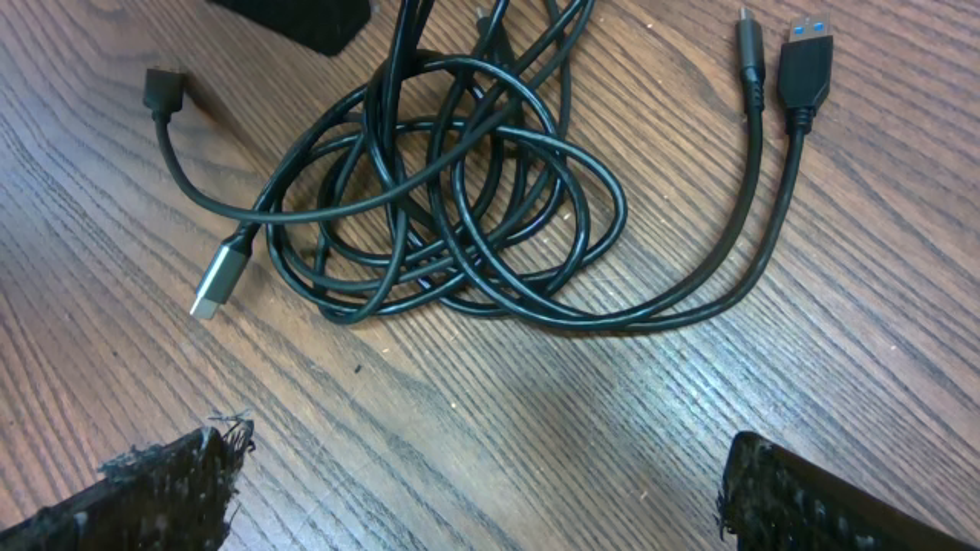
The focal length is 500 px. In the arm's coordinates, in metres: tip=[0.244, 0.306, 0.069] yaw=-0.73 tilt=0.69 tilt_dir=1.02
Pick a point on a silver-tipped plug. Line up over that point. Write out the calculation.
Silver-tipped plug: pixel (225, 268)
Where the gripper would land: (519, 431)
Error right in the image ≈ -0.109 m
Error up in the image ≈ 0.057 m
Image right, in the arm's axes = (cos(yaw), sin(yaw)) = (cos(-0.73), sin(-0.73)) = (0.745, -0.667)
Image up, in the arm's axes = (-sin(yaw), cos(yaw)) = (0.667, 0.745)
Move = error right × image right + error up × image up = -0.109 × (0.745, -0.667) + 0.057 × (0.667, 0.745) = (-0.043, 0.115) m
New position = tip + move = (0.244, 0.306) + (-0.043, 0.115) = (0.201, 0.421) m
Length of the move = √((-0.043)² + 0.115²) = 0.123 m
Lined up before moving (within 0.02 m)? 0.123 ≥ 0.02, so no
